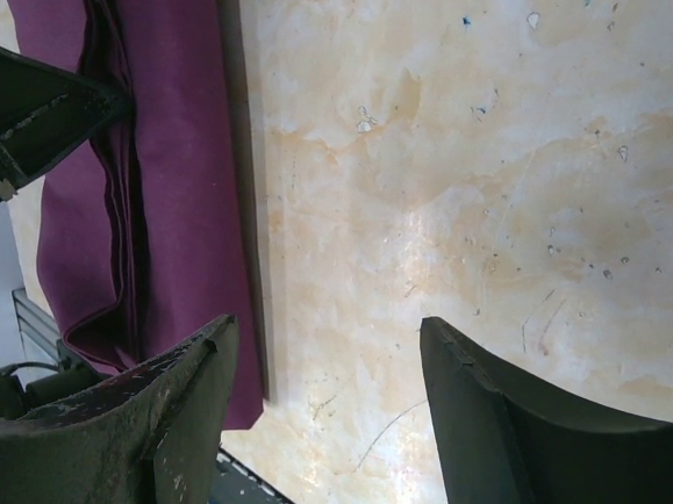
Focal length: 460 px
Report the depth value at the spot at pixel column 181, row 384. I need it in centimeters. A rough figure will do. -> It's roughly 9 centimeters from the lens.
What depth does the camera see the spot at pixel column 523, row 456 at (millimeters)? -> Roughly 68 millimeters.
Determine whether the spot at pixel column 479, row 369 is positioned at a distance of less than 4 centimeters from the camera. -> no
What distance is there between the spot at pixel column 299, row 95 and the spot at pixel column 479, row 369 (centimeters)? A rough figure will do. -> roughly 19 centimeters
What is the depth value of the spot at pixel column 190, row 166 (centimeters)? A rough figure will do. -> 24 centimeters, roughly.
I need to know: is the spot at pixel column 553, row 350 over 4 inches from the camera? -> yes
